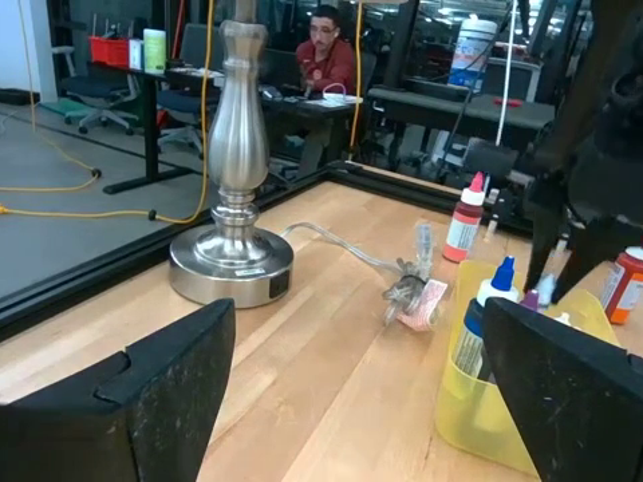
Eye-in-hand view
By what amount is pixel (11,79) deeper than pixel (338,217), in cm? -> 280.7 cm
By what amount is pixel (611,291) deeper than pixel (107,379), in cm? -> 40.8 cm
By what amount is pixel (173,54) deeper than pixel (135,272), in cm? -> 167.3 cm
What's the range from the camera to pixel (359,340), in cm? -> 38.8 cm
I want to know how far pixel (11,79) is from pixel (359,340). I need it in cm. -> 421.4 cm
